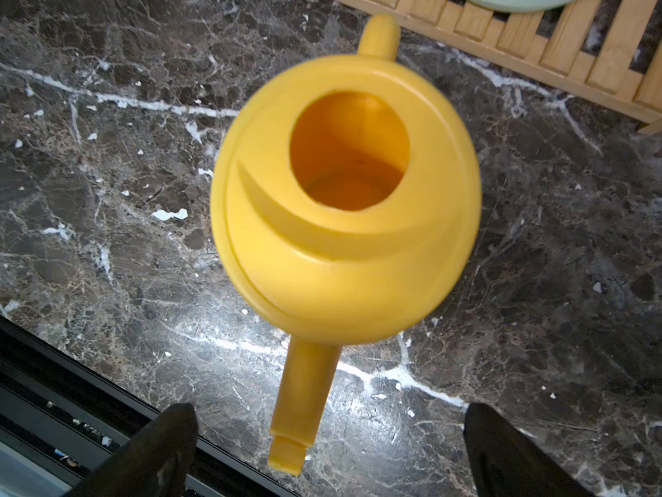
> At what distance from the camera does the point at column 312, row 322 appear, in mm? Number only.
97
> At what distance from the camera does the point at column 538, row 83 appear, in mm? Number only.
210
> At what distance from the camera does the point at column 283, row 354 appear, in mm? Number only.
215
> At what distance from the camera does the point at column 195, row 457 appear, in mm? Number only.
220
